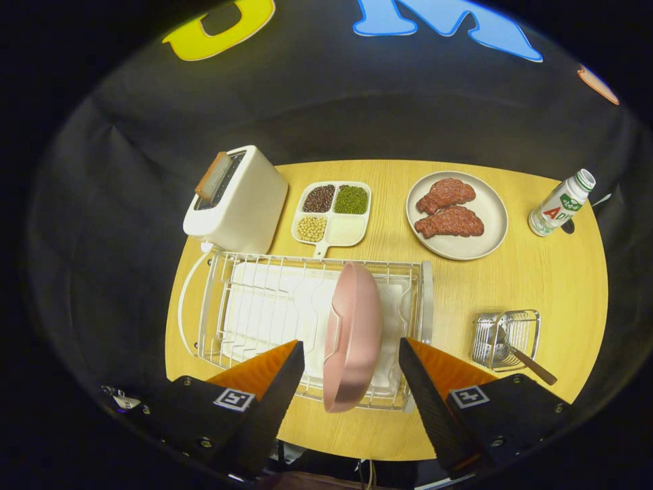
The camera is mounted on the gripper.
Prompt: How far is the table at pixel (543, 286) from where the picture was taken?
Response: 26 centimeters

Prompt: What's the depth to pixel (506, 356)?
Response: 21 centimeters

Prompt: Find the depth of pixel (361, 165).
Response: 51 centimeters

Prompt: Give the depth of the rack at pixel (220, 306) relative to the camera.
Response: 41 centimeters

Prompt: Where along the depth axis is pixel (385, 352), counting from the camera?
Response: 31 centimeters

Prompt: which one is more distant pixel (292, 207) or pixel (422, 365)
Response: Pixel (292, 207)

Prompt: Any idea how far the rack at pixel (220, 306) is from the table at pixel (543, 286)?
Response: 65 centimeters

